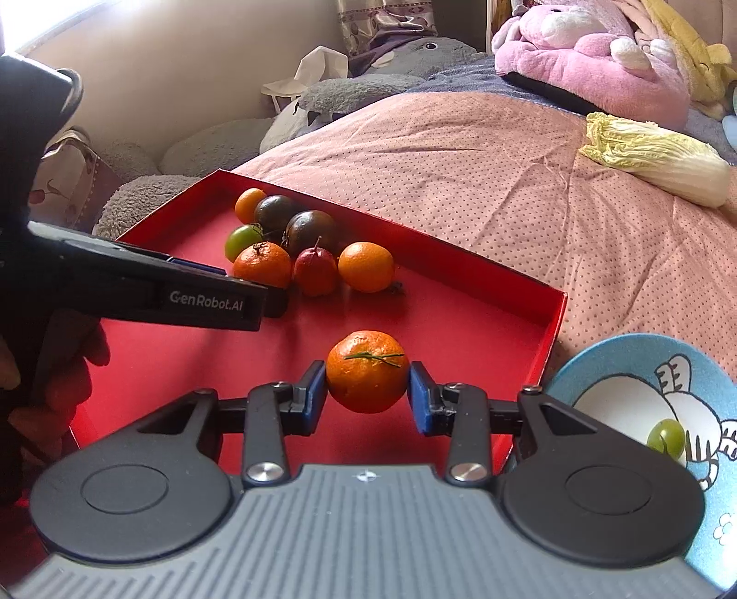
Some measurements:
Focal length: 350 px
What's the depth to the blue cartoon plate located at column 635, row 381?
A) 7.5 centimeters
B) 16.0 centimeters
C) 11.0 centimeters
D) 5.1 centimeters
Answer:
B
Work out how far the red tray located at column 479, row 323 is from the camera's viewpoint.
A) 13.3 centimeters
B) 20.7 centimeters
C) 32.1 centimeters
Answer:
B
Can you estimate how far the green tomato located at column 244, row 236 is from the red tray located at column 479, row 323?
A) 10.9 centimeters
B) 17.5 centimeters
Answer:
B
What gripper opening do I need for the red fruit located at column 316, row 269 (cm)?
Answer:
2.9 centimeters
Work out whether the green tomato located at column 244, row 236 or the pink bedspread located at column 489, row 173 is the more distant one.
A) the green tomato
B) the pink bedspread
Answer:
B
